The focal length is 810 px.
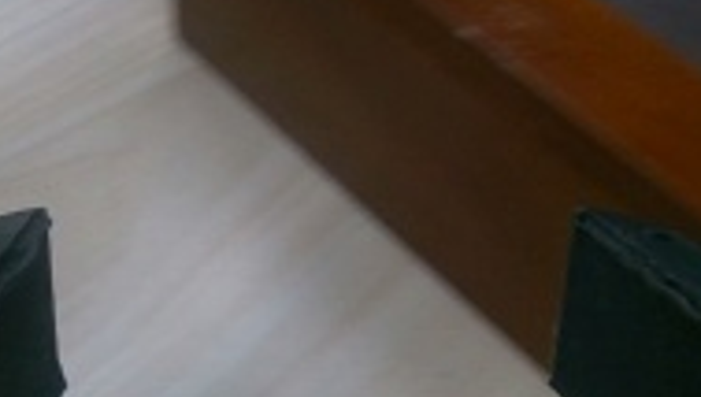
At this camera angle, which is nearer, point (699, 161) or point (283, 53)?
point (699, 161)

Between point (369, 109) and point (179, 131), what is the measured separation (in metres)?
0.047

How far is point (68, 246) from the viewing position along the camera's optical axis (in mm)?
161

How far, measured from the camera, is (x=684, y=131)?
0.426 feet

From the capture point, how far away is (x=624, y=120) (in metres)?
0.130

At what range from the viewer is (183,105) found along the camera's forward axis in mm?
184

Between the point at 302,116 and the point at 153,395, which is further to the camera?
the point at 302,116

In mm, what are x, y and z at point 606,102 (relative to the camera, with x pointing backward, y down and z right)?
(-131, -15, 38)

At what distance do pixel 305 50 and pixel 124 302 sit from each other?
63mm

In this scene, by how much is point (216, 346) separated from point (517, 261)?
0.059m

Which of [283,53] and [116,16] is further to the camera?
[116,16]

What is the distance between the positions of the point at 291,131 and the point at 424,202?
3.7 centimetres

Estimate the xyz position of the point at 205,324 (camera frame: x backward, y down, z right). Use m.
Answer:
(-0.158, 0.025, -0.029)

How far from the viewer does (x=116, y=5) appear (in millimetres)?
197

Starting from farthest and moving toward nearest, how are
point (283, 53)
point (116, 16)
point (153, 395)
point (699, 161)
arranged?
point (116, 16) → point (283, 53) → point (153, 395) → point (699, 161)

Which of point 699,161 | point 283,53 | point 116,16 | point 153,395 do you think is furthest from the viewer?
point 116,16

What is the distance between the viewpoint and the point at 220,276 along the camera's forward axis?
164 millimetres

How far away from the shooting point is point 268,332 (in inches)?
6.28

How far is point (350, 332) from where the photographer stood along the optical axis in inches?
6.41

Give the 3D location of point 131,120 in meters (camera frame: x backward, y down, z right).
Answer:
(-0.180, -0.018, -0.050)

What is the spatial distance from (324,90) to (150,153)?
42mm

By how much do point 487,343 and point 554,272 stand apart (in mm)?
25

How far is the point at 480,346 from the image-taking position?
0.166 metres
